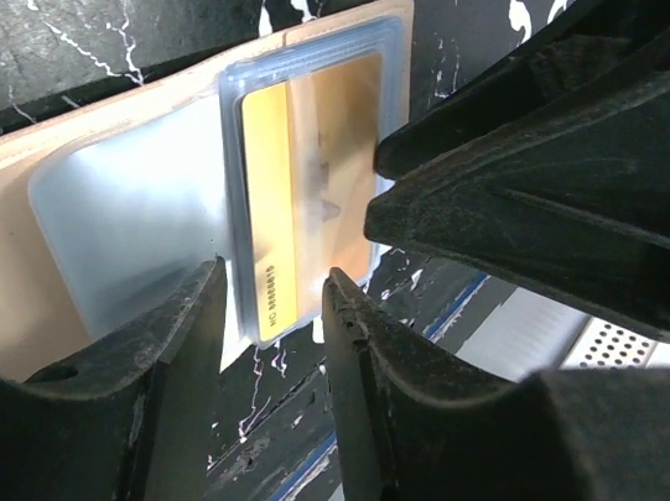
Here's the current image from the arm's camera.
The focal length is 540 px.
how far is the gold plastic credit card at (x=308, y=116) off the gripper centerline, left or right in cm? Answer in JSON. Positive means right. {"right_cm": 1.1}
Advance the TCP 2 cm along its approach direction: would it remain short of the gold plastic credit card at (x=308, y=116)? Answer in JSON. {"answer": true}
